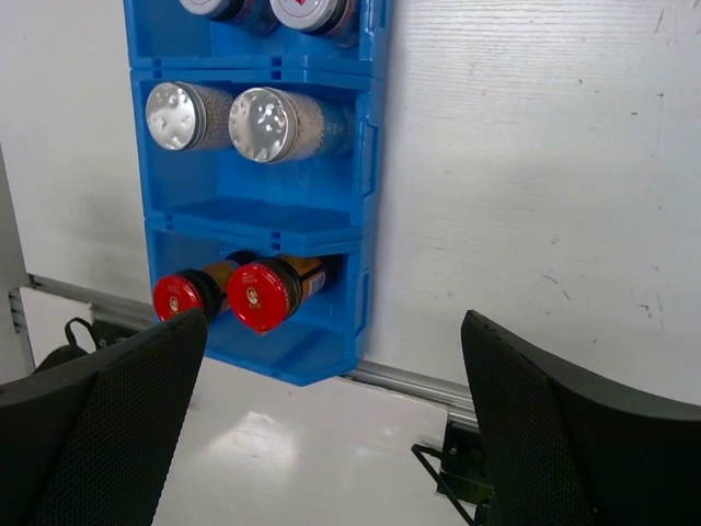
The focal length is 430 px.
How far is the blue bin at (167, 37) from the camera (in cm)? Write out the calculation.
Actual span ~ 25.1 cm
Edge pixels: (127, 38), (387, 38)
Span in the image = 387 - 127 = 260 px
Distance = focal length * actual span / span in the image = 430 * 25.1 / 260 = 41.5 cm
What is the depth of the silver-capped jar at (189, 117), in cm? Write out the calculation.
Actual span ~ 5.4 cm
Edge pixels: (189, 83), (189, 148)
Span in the image = 148 - 83 = 65 px
Distance = focal length * actual span / span in the image = 430 * 5.4 / 65 = 35.7 cm
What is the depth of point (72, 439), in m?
0.079
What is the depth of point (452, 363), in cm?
49.1
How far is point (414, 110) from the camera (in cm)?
43.2
